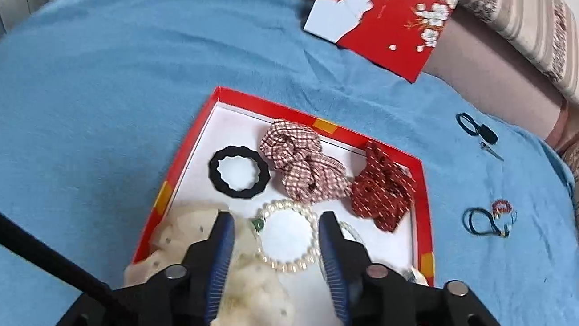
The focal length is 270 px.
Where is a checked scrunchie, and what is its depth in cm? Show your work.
Position in the image: (302, 160)
Edge pixels: (278, 119), (327, 200)
Size in the image = √((327 - 278)² + (200 - 119)²) = 95 px
True size ≈ 9.0 cm
Distance = focal length × true size / size in the image = 270 × 9.0 / 95 = 25.6 cm
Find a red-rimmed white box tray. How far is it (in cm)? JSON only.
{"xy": [422, 200], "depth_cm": 28.2}
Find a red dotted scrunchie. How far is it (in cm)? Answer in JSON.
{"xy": [382, 191], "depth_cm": 26.1}
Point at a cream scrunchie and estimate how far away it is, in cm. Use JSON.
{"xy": [244, 287], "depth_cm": 17.4}
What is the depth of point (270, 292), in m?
0.176
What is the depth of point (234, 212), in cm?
23.1
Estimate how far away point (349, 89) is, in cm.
38.6
